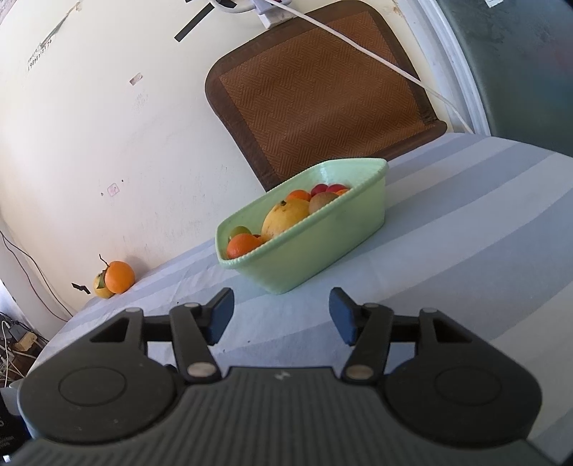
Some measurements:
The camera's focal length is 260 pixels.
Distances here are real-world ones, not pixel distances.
**Question:** How far would I have to move to get from pixel x=485, y=78 to pixel x=177, y=128 in a straight line?
**Answer:** 60.4 cm

**Question:** Tell me the distance between the camera and pixel x=250, y=357.
**Answer:** 17.9 cm

**Question:** Judging from the image, how far is pixel x=250, y=357 from pixel x=76, y=103?
**Answer:** 68.3 cm

